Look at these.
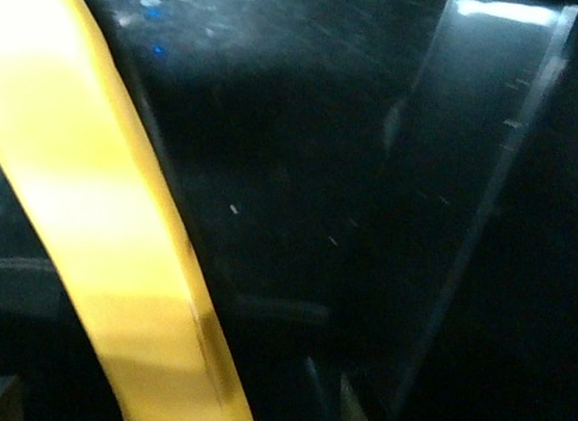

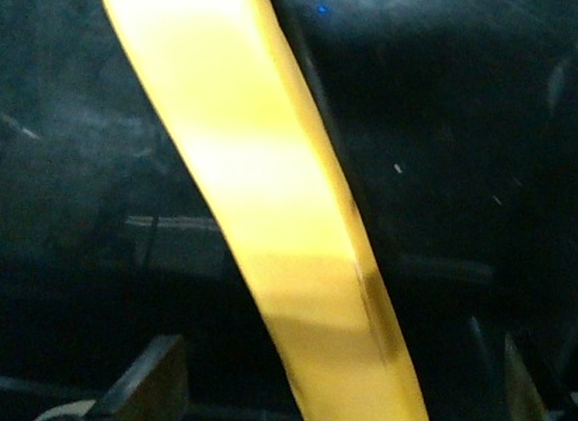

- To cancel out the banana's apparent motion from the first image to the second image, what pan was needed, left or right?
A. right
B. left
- A
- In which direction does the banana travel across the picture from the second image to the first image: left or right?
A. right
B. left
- B
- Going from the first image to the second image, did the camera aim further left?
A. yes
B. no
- A
